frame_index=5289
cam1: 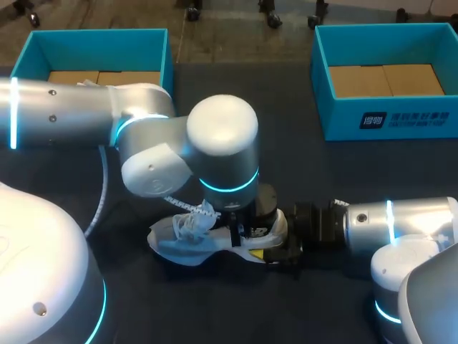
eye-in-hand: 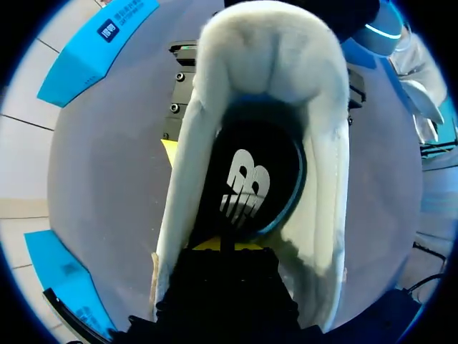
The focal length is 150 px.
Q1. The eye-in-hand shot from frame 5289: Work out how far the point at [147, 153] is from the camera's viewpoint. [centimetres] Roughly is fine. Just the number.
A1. 15

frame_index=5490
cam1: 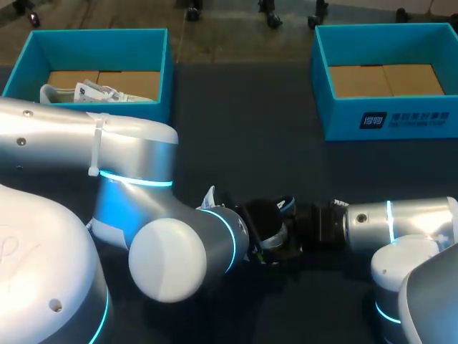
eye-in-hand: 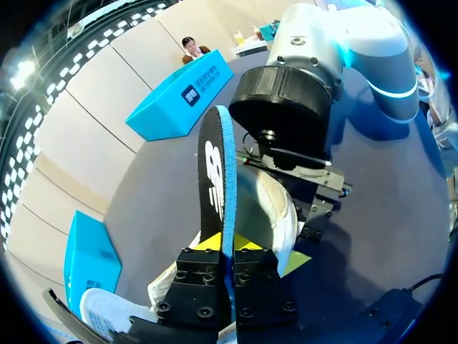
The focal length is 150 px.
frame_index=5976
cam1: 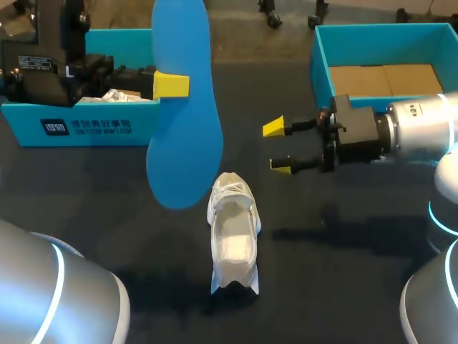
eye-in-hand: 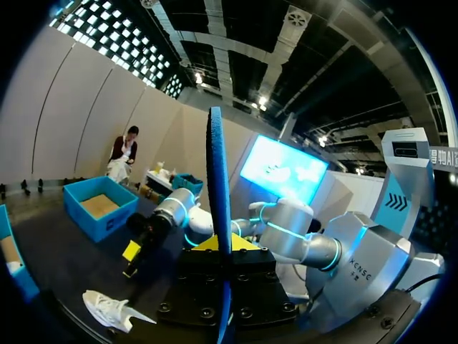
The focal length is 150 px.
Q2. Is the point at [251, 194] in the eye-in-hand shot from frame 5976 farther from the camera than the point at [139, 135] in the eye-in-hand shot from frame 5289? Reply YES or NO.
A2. YES

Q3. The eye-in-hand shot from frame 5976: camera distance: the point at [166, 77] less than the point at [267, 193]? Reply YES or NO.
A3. NO

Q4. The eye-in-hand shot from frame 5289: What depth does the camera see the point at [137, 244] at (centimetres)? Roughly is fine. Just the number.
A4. 15

